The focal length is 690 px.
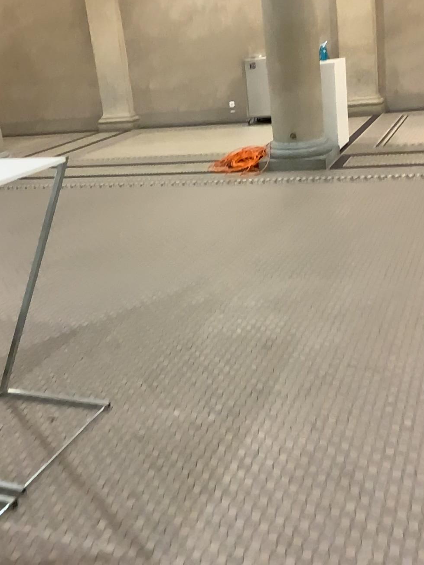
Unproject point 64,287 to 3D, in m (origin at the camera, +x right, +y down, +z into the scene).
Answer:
(-0.94, 0.03, 4.44)

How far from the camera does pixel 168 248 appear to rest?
4.87 meters

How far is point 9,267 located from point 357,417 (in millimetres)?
3009

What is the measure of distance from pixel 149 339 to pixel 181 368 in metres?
0.40

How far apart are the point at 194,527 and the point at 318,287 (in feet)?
6.63

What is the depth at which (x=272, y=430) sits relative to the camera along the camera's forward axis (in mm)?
2705

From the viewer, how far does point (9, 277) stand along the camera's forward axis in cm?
469

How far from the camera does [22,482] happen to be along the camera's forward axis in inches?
100

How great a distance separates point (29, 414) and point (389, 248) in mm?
2580

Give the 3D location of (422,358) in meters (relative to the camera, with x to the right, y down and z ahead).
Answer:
(0.93, 0.34, 3.09)

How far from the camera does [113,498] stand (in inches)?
94.8

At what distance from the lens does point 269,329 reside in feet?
11.6

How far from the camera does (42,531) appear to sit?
2.30 meters

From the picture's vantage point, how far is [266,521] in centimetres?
222

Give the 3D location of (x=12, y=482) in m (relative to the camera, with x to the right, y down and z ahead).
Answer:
(-0.72, 0.72, 2.55)

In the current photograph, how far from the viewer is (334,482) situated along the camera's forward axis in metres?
2.37
